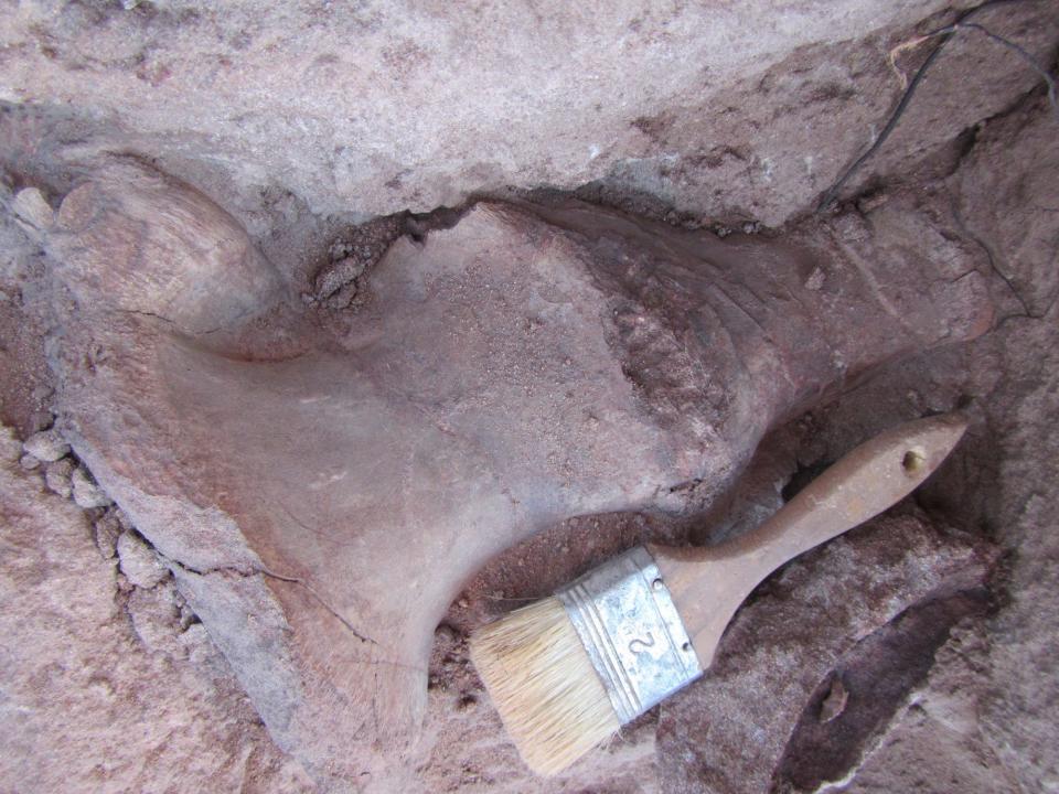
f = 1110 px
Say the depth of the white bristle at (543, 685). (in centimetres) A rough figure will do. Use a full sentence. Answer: The camera depth at the white bristle at (543, 685) is 40 centimetres.
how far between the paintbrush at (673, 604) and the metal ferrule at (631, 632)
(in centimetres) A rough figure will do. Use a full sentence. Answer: The direct distance between the paintbrush at (673, 604) and the metal ferrule at (631, 632) works out to 2 centimetres.
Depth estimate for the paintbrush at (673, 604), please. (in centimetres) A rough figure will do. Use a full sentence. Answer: From the viewpoint of this photo, the paintbrush at (673, 604) is 39 centimetres away.
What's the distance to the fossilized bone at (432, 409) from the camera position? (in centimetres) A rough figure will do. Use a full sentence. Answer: The fossilized bone at (432, 409) appears at a camera distance of 39 centimetres.
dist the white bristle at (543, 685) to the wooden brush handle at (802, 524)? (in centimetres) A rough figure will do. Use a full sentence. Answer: The white bristle at (543, 685) and the wooden brush handle at (802, 524) sit about 11 centimetres from each other.
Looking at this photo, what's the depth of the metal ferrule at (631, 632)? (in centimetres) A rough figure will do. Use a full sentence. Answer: The camera sees the metal ferrule at (631, 632) at a depth of 39 centimetres.
